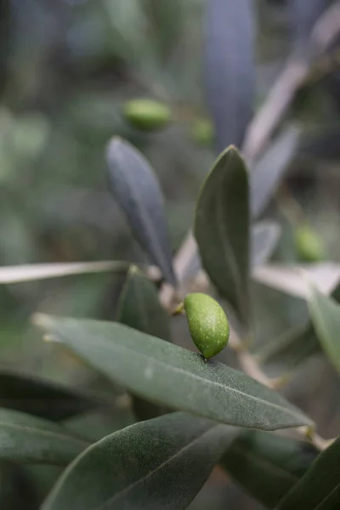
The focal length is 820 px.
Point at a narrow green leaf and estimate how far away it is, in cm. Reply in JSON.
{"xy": [174, 375], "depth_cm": 14.6}
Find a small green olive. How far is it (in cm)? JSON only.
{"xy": [206, 324], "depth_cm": 16.2}
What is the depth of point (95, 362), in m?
0.143
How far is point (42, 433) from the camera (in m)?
0.179
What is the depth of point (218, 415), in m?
0.146
